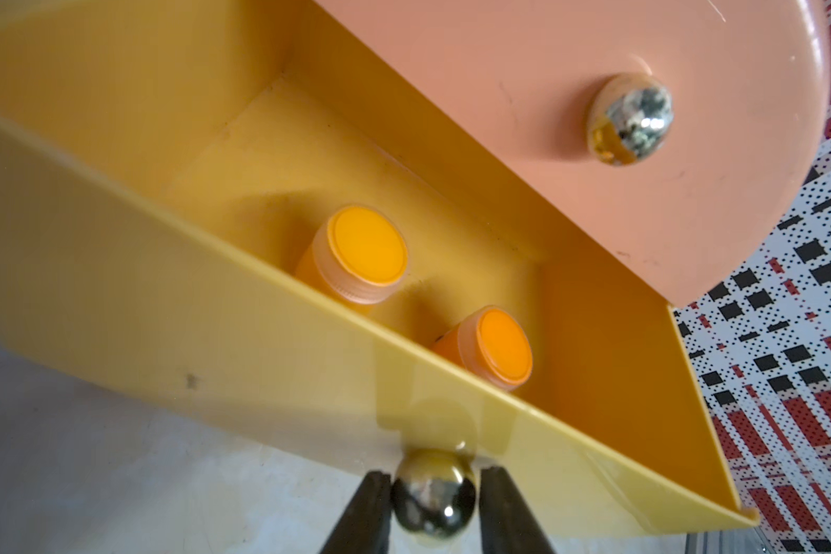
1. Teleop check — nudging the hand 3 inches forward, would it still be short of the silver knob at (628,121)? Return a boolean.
False
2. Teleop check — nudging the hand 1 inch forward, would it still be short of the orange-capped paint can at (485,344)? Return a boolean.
True
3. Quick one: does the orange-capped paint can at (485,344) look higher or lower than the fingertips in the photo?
Higher
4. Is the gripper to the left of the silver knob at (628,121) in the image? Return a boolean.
True
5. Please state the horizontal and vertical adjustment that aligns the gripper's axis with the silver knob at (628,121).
Right by 2.1 inches; up by 3.3 inches
